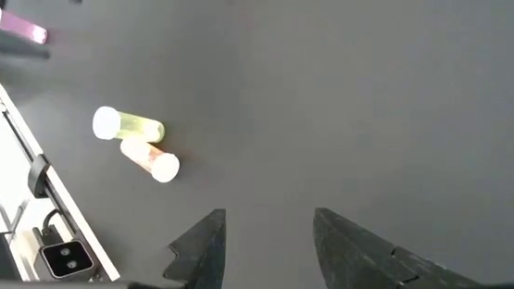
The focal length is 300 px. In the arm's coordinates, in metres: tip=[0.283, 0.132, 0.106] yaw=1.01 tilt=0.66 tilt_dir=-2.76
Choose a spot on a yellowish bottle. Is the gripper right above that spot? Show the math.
Yellowish bottle: at (116, 125)
Spot straight below the gripper: (344, 197)
Offset right in the picture: about -0.167 m
Offset up in the picture: about 0.055 m
Picture right, in the arm's axes = (cos(yaw), sin(yaw)) = (cos(1.01), sin(1.01)) = (0.532, 0.847)
Picture up, in the arm's axes = (-sin(yaw), cos(yaw)) = (-0.847, 0.532)
Move = offset right * picture right + offset up * picture up = -0.167 * (0.532, 0.847) + 0.055 * (-0.847, 0.532) = (-0.135, -0.112) m
Goal = tip + move = (0.283, 0.132) + (-0.135, -0.112) = (0.148, 0.020) m
Length of the move = sqrt((-0.135)^2 + (-0.112)^2) = 0.175 m
Lined up (within 0.02 m)? 0.175 >= 0.02, so no
